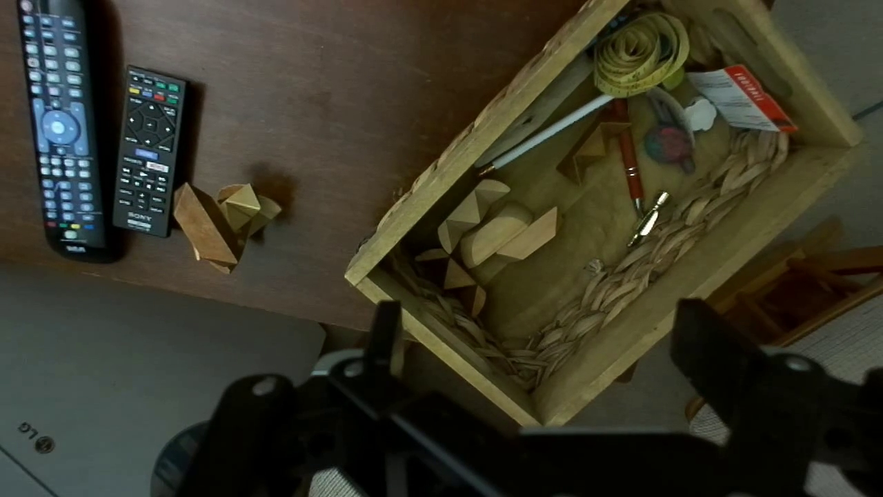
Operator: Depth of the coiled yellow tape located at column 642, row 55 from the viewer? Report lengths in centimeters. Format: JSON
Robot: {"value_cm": 36.5}
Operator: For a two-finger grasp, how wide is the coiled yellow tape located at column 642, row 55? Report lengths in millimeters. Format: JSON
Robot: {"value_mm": 49}
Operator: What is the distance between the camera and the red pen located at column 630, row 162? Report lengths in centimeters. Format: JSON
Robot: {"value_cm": 42.4}
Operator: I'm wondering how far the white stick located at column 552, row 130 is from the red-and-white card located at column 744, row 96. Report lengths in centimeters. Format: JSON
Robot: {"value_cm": 13.5}
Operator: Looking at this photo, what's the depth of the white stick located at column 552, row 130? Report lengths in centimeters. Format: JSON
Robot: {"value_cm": 40.2}
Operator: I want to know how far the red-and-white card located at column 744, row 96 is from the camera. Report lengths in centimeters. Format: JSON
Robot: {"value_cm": 35.7}
